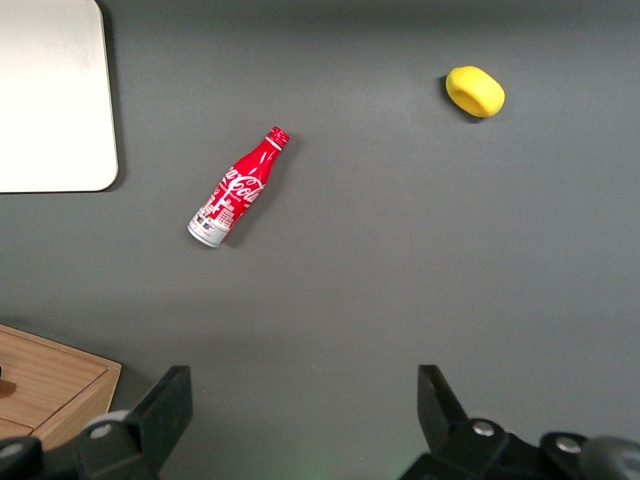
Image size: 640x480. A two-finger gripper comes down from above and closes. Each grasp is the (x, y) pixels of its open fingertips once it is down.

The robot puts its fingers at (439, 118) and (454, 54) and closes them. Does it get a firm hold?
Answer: No

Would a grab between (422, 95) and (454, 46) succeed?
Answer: No

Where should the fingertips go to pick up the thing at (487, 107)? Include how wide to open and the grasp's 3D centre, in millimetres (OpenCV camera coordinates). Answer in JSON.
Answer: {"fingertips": [[459, 120], [487, 66]], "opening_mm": 83, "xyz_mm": [211, -209, 544]}

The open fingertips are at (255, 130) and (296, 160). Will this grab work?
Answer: No

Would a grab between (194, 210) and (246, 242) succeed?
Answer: No

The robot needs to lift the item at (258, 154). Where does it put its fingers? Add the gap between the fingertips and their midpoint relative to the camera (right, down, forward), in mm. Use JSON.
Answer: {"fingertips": [[223, 170], [263, 201]], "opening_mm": 71, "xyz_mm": [-115, -77, 544]}

